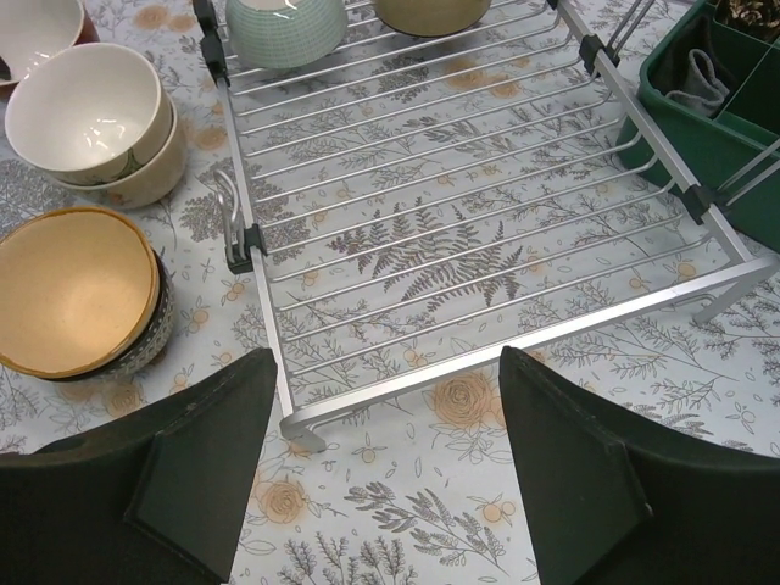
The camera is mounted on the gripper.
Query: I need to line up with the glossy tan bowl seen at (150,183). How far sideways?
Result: 193 mm to the left.
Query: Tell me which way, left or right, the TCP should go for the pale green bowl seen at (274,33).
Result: Left.
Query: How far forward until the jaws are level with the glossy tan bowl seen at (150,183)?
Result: 235 mm.
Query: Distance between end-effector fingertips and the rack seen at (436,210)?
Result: 275 mm.
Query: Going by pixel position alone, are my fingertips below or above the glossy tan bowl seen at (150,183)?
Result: Below.
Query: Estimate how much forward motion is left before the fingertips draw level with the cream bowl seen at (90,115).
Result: 296 mm.
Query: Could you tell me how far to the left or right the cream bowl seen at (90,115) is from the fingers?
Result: 255 mm to the left.
